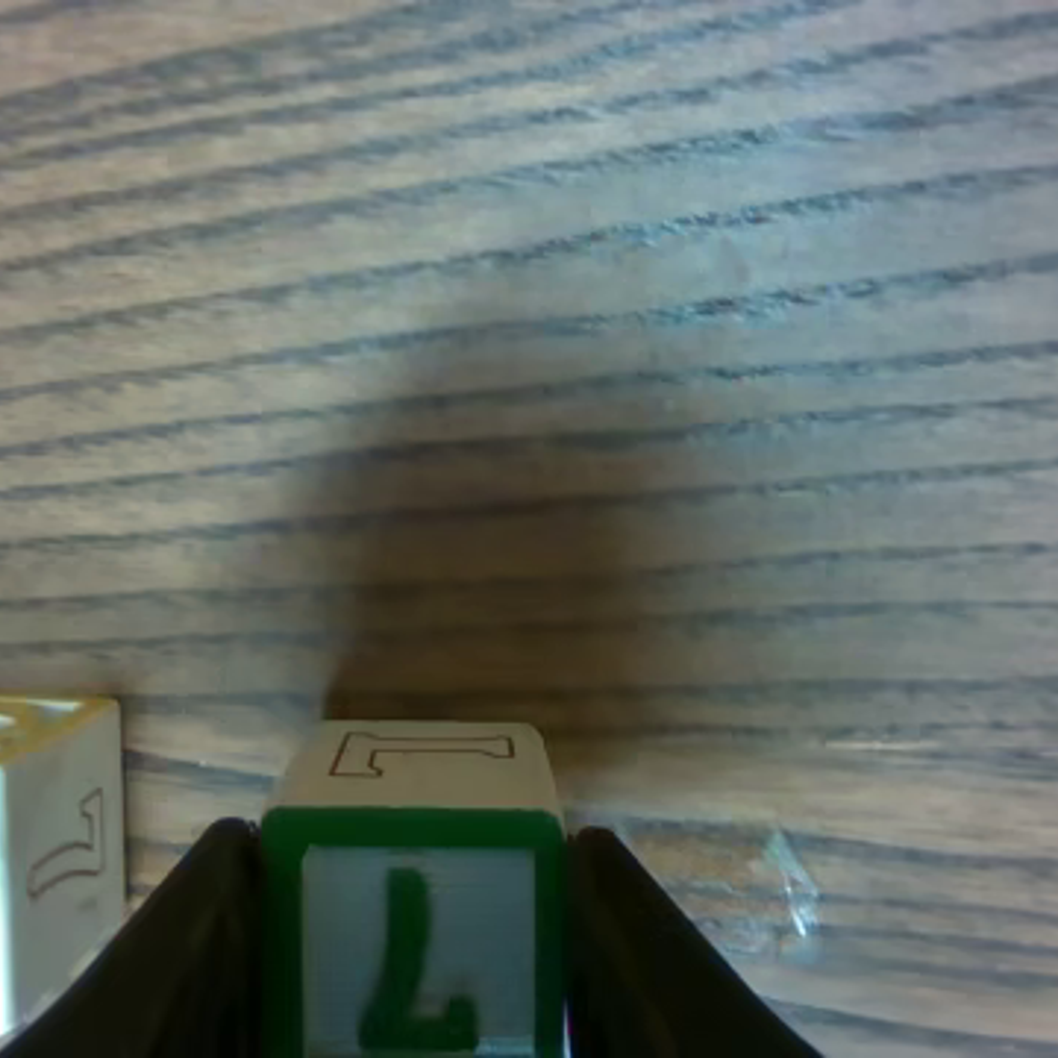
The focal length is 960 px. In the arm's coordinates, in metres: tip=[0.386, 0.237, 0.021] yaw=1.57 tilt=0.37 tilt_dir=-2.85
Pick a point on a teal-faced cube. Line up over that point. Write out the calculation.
Teal-faced cube: at (412, 841)
Spot straight below the gripper: (439, 875)
Offset right in the picture ≈ -0.001 m
Offset up in the picture ≈ 0.008 m
Picture right, in the arm's axes = (cos(yaw), sin(yaw)) = (cos(1.57), sin(1.57)) = (0.001, 1.000)
Picture up, in the arm's axes = (-sin(yaw), cos(yaw)) = (-1.000, 0.001)
Move = offset right * picture right + offset up * picture up = -0.001 * (0.001, 1.000) + 0.008 * (-1.000, 0.001) = (-0.008, -0.001) m
Goal = tip + move = (0.386, 0.237) + (-0.008, -0.001) = (0.378, 0.236) m
Distance to move = sqrt((-0.008)^2 + (-0.001)^2) = 0.008 m
Lined up to begin with (within 0.02 m)? 0.008 < 0.02, so yes
